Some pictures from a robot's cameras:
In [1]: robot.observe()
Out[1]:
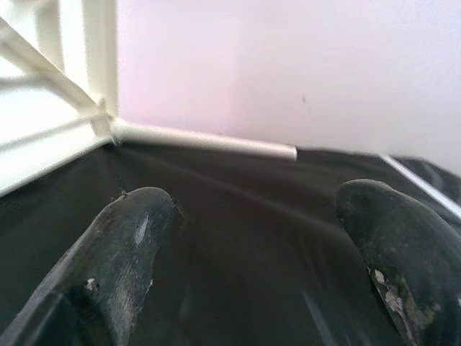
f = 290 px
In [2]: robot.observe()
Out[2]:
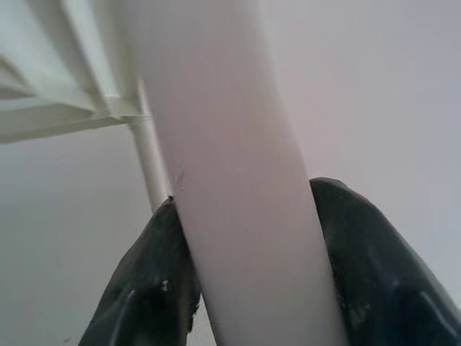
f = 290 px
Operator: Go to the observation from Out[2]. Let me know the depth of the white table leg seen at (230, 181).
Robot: 6.5 cm
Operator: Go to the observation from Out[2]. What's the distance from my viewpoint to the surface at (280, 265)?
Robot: 6.3 cm
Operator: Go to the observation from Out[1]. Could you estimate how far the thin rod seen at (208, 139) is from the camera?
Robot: 56.8 cm
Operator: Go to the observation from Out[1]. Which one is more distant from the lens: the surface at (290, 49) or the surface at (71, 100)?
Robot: the surface at (290, 49)
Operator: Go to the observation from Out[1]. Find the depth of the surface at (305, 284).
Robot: 24.7 cm
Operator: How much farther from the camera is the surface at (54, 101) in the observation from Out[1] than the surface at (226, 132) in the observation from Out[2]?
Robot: 32.4 cm
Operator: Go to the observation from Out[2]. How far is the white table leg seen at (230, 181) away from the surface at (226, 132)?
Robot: 1.1 cm
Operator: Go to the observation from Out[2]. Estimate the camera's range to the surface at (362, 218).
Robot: 6.5 cm
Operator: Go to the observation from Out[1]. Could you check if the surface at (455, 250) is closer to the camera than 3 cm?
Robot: nope
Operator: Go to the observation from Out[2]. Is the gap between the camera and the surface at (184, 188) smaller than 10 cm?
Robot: yep
